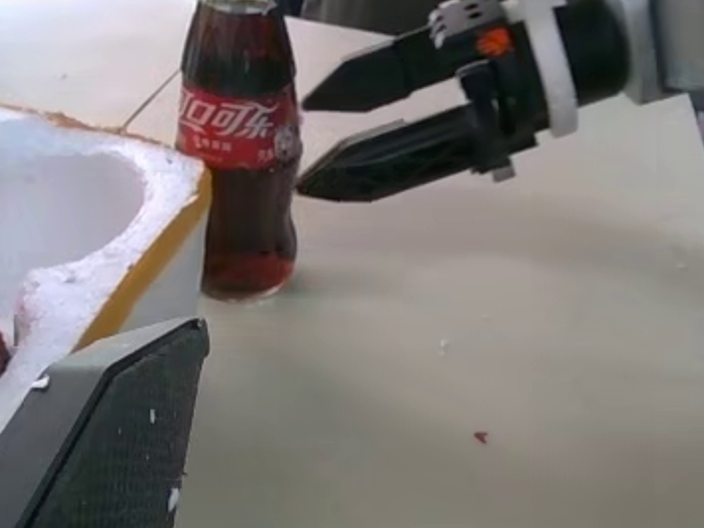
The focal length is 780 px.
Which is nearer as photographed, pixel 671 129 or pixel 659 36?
pixel 659 36

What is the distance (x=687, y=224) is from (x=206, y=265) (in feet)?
0.989

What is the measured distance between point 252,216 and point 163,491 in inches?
10.79

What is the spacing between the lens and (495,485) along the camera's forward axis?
30.4 cm

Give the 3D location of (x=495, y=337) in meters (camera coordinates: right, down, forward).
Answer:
(0.070, 0.036, 0.375)

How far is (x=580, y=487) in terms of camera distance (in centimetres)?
30.6

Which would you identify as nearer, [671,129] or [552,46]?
[552,46]

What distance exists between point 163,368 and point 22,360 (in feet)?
0.462

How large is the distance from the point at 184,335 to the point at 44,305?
0.147m

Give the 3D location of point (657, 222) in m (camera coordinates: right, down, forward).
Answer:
(0.191, -0.026, 0.479)

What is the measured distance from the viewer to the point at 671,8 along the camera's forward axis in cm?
29.2

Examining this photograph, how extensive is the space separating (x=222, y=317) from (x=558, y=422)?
0.161 meters

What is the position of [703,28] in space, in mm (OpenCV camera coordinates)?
(134, -90, 292)

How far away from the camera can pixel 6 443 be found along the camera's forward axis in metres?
0.068

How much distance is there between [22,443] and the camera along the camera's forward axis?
6.8 cm

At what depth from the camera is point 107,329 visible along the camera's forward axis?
0.753 feet

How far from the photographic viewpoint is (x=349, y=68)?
1.202 ft

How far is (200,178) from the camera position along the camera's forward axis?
0.939ft

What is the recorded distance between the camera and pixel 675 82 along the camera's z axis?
30.9 cm

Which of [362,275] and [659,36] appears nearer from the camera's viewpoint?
[659,36]

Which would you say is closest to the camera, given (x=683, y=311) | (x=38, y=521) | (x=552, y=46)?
(x=38, y=521)

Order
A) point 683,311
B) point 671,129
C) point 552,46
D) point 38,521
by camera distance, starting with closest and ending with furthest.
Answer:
point 38,521 < point 552,46 < point 683,311 < point 671,129
